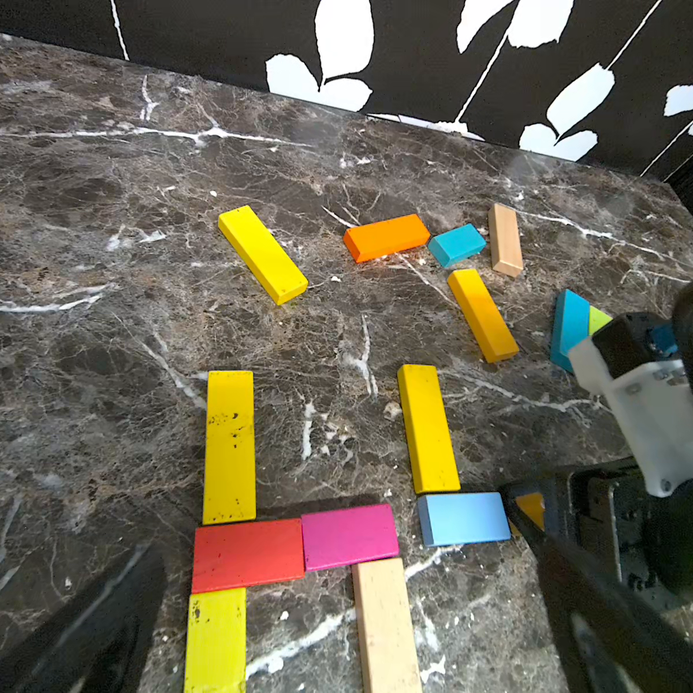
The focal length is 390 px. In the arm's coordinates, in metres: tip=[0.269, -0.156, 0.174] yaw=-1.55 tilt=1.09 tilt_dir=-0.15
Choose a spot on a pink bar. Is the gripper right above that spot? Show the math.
Pink bar: pixel (353, 535)
Spot straight below the gripper: (262, 590)
Offset right in the picture ≈ 0.051 m
Offset up in the picture ≈ 0.026 m
Picture right, in the arm's axes = (cos(yaw), sin(yaw)) = (cos(-1.55), sin(-1.55)) = (0.021, -1.000)
Picture up, in the arm's axes = (-sin(yaw), cos(yaw)) = (1.000, 0.021)
Move = offset right × picture right + offset up × picture up = 0.051 × (0.021, -1.000) + 0.026 × (1.000, 0.021) = (0.027, -0.050) m
Target = tip + move = (0.269, -0.156) + (0.027, -0.050) = (0.296, -0.206) m
Length of the move = √(0.027² + (-0.050)²) = 0.057 m
Lined up (within 0.02 m)? 0.057 ≥ 0.02, so no
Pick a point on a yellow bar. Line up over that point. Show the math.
Yellow bar: pixel (284, 282)
Spot straight below the gripper: (262, 590)
Offset right in the picture ≈ -0.009 m, after correcting for the viewing angle (in raw pixels, the point is right of the landing spot)
Offset up in the picture ≈ 0.198 m
Picture right, in the arm's axes = (cos(yaw), sin(yaw)) = (cos(-1.55), sin(-1.55)) = (0.021, -1.000)
Picture up, in the arm's axes = (-sin(yaw), cos(yaw)) = (1.000, 0.021)
Move = offset right × picture right + offset up × picture up = -0.009 × (0.021, -1.000) + 0.198 × (1.000, 0.021) = (0.198, 0.013) m
Target = tip + move = (0.269, -0.156) + (0.198, 0.013) = (0.467, -0.143) m
Length of the move = √(0.198² + 0.013²) = 0.198 m
Already lined up (within 0.02 m)? 0.198 ≥ 0.02, so no
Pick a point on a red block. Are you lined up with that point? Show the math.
Red block: pixel (246, 554)
Spot straight below the gripper: (262, 590)
Offset right in the picture ≈ -0.013 m
Offset up in the picture ≈ 0.014 m
Picture right, in the arm's axes = (cos(yaw), sin(yaw)) = (cos(-1.55), sin(-1.55)) = (0.021, -1.000)
Picture up, in the arm's axes = (-sin(yaw), cos(yaw)) = (1.000, 0.021)
Move = offset right × picture right + offset up × picture up = -0.013 × (0.021, -1.000) + 0.014 × (1.000, 0.021) = (0.014, 0.013) m
Target = tip + move = (0.269, -0.156) + (0.014, 0.013) = (0.283, -0.143) m
Length of the move = √(0.014² + 0.013²) = 0.019 m
Lined up (within 0.02 m)? 0.019 < 0.02, so yes
